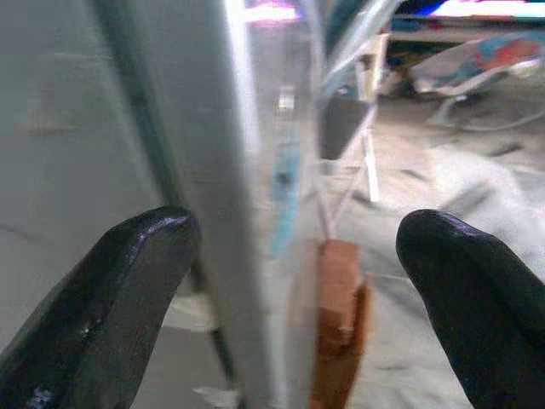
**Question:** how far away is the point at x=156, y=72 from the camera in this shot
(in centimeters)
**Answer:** Roughly 11.9 centimeters from the viewpoint.

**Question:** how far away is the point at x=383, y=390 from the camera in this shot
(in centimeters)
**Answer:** Roughly 79.6 centimeters from the viewpoint.

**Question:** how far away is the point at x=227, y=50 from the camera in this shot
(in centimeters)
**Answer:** Roughly 11.3 centimeters from the viewpoint.

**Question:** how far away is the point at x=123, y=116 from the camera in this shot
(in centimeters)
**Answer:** Roughly 13.1 centimeters from the viewpoint.

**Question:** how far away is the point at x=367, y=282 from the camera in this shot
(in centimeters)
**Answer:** Roughly 101.5 centimeters from the viewpoint.

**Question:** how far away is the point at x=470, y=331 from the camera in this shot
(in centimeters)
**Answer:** Roughly 7.1 centimeters from the viewpoint.

